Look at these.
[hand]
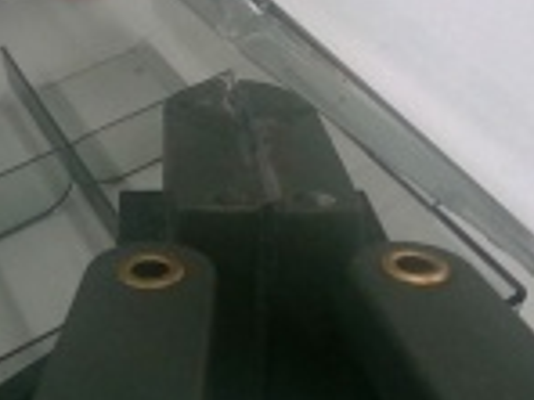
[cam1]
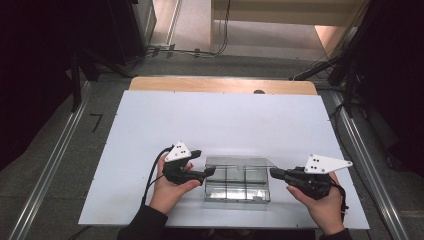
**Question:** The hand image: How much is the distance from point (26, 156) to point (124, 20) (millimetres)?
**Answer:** About 79 mm.

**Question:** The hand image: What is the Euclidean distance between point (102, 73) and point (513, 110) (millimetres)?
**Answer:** About 146 mm.

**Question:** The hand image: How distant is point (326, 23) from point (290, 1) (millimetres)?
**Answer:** About 20 mm.

